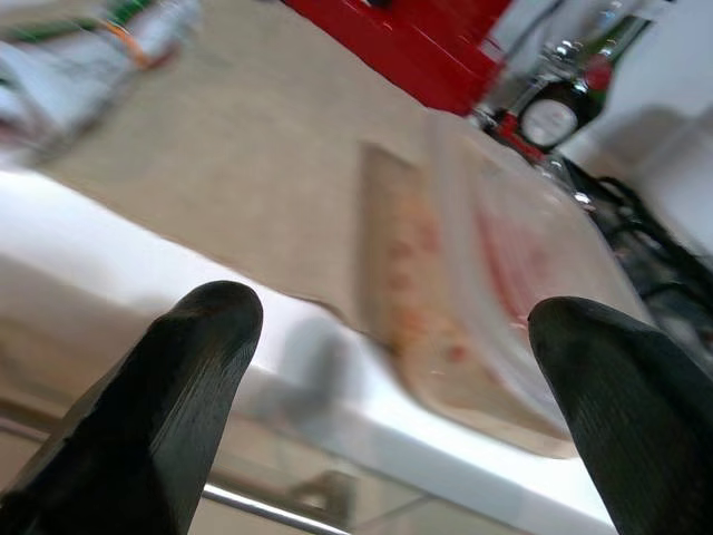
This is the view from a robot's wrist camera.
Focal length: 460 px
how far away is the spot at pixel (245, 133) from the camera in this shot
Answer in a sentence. Its depth is about 24.6cm.
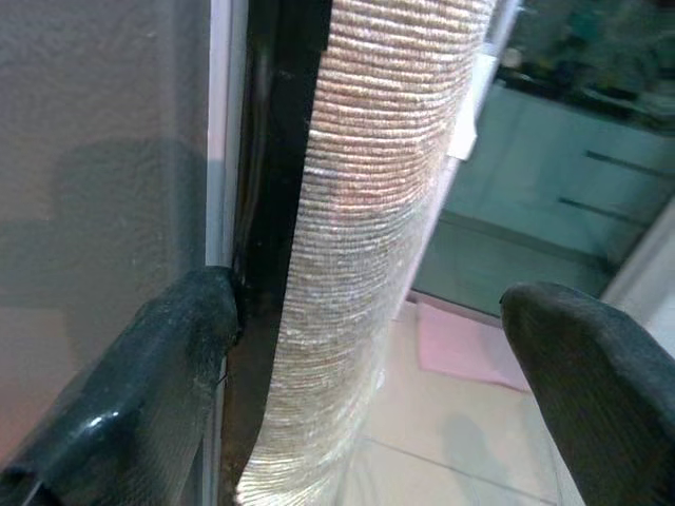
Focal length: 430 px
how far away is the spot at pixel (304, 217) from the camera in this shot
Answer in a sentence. Its depth is about 8.2cm.
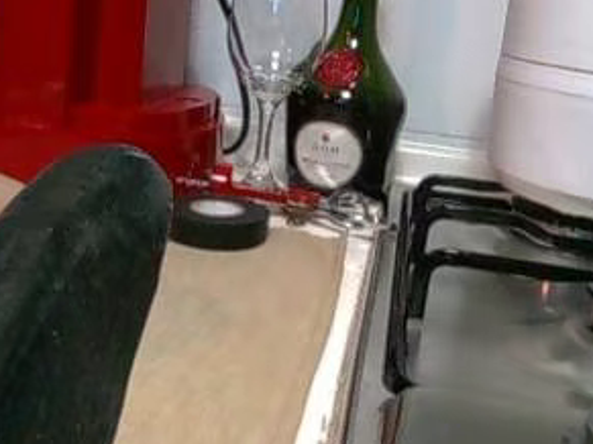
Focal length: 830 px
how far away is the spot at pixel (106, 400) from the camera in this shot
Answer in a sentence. Its depth is about 8.4cm.
